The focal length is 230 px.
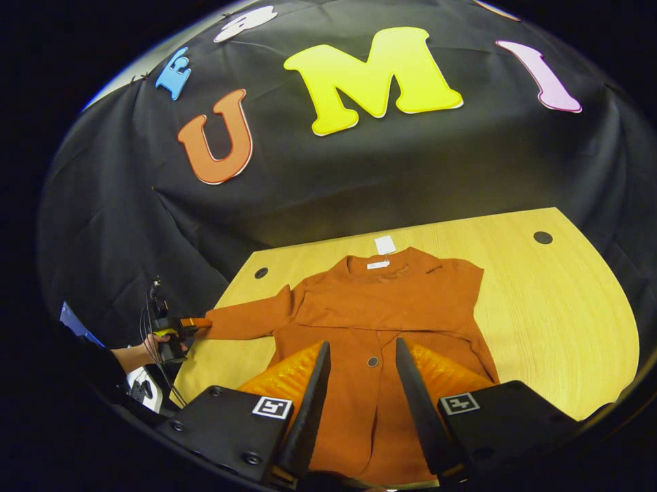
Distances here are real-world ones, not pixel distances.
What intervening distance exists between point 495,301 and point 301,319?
41.5 centimetres

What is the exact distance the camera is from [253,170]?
576 millimetres

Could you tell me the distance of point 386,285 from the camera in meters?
0.457

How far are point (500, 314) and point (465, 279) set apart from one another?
0.114m

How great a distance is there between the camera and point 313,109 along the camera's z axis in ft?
1.431

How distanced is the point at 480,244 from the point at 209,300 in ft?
3.679

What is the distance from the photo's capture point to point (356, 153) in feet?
1.593

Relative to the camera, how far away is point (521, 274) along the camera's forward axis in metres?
0.328

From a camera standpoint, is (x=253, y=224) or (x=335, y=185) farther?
(x=253, y=224)

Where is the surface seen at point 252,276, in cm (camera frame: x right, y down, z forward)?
(-27.0, 11.8, 73.5)

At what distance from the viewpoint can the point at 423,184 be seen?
1.639 feet

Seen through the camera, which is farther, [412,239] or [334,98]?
[412,239]

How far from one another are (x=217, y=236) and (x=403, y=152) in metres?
0.750

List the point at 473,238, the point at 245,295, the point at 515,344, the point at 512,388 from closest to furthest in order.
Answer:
the point at 512,388, the point at 515,344, the point at 473,238, the point at 245,295

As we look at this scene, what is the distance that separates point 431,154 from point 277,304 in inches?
22.52

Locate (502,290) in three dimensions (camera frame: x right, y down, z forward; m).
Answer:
(0.340, 0.101, 0.327)

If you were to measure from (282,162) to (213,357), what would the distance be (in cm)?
62.3

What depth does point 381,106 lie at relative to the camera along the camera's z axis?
1.279ft

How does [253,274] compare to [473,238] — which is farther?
[253,274]

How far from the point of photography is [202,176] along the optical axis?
24.18 inches

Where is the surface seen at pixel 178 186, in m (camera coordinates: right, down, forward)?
(-0.572, -0.253, 0.657)

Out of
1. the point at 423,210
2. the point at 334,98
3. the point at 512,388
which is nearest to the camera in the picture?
the point at 512,388

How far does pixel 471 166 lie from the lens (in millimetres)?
423
